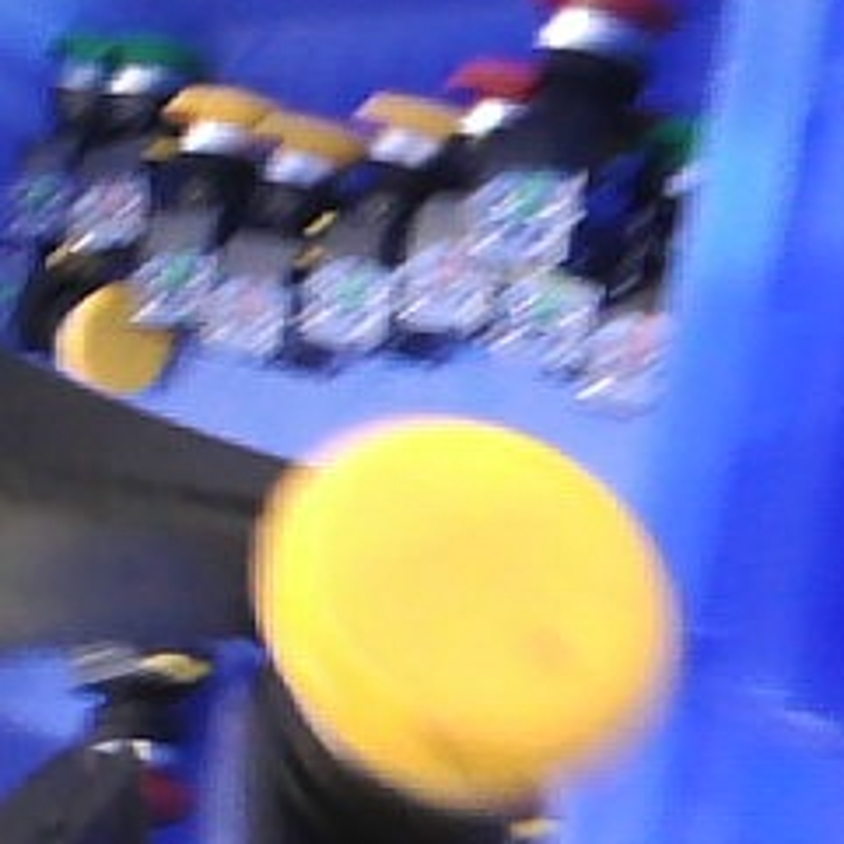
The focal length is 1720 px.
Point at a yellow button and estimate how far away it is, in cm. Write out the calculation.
Location: (464, 600)
Edge pixels: (350, 437), (571, 770)
Size in pixels = sqrt((571 - 350)^2 + (770 - 437)^2) = 400 px
Physical size ≈ 3.8 cm
Depth = focal length * physical size / size in pixels = 1720 * 3.8 / 400 = 16.3 cm
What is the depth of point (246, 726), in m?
0.20
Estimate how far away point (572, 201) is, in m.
0.43
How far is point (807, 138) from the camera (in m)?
0.26
